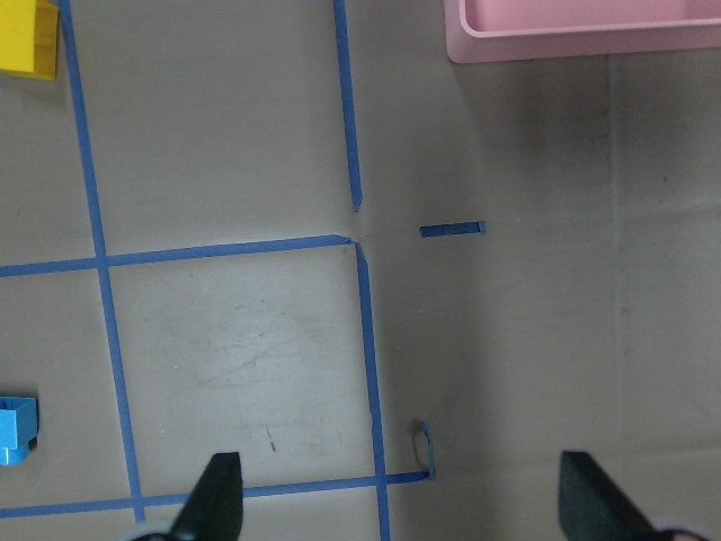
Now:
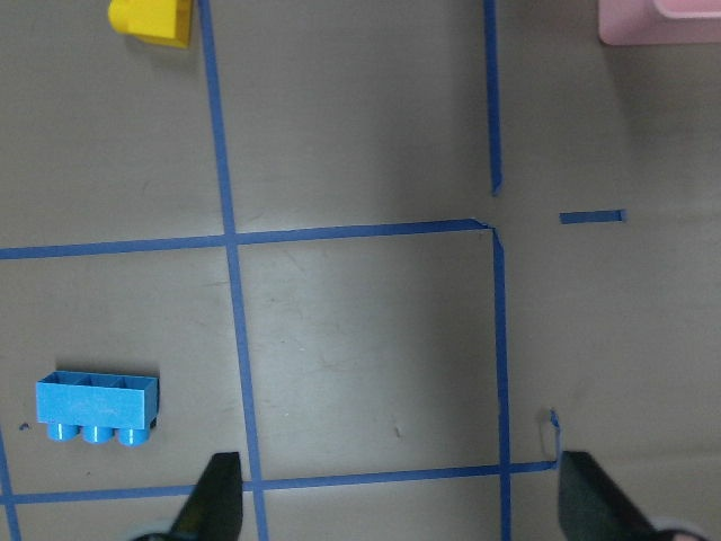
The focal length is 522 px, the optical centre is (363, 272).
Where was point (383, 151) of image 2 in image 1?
[245, 172]
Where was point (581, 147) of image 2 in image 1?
[436, 163]
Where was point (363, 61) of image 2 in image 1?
[220, 88]
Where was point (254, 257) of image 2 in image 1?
[125, 278]
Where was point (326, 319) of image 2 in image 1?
[198, 336]
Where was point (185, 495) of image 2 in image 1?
[68, 514]
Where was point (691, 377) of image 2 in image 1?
[561, 384]
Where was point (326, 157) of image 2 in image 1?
[190, 179]
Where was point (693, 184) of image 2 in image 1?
[547, 195]
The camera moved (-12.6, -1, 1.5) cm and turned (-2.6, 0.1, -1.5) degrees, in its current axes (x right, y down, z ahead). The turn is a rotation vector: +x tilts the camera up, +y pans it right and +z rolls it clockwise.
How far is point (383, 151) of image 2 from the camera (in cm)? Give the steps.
Match in image 1: (245, 172)
Lens distortion: small
Corrected for the turn = (245, 172) rotated by (2.6, -0.1, 1.5) degrees = (246, 144)
Disparity in x = 246 - 383 = -137 px
Pixels from centre = 246 - 363 = -117 px
Depth = (focal length · move right - pixels from centre · move ahead) / disparity = (522 · (-12.6) - (-117) · 1.5) / (-137) = (-6577.2 - (-175.5)) / (-137) = -6401.7 / (-137) = 46.7 cm
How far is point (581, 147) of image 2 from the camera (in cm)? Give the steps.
Match in image 1: (436, 163)
Lens distortion: small
Corrected for the turn = (436, 163) rotated by (2.6, -0.1, 1.5) degrees = (439, 140)
Disparity in x = 439 - 581 = -142 px
Pixels from centre = 439 - 363 = 76 px
Depth = (focal length · move right - pixels from centre · move ahead) / disparity = (522 · (-12.6) - 76 · 1.5) / (-142) = (-6577.2 - 114) / (-142) = -6691.2 / (-142) = 47.1 cm
